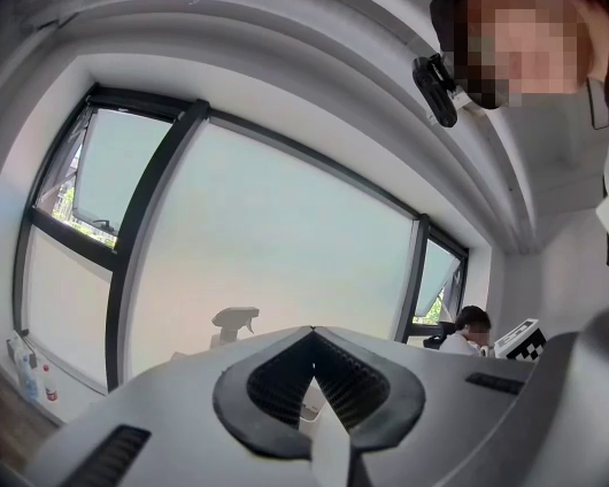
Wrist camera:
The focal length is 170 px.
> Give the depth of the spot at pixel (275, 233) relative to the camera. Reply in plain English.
The camera's distance to the spot at pixel (275, 233) comes out to 87.1 cm.
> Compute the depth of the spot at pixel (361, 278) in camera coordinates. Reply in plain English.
The distance from the camera to the spot at pixel (361, 278) is 101.9 cm.
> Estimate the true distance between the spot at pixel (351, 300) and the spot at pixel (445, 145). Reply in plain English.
From the spot at pixel (351, 300) to the spot at pixel (445, 145) it is 107.5 cm.
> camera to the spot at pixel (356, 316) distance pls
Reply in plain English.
The distance between the lens and the spot at pixel (356, 316) is 99.6 cm.
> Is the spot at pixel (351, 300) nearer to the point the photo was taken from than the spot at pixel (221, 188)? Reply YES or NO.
NO
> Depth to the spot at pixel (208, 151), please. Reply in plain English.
Looking through the camera, the spot at pixel (208, 151) is about 78.1 cm away.
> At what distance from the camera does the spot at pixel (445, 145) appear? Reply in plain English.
The z-distance from the camera to the spot at pixel (445, 145) is 72.8 cm.
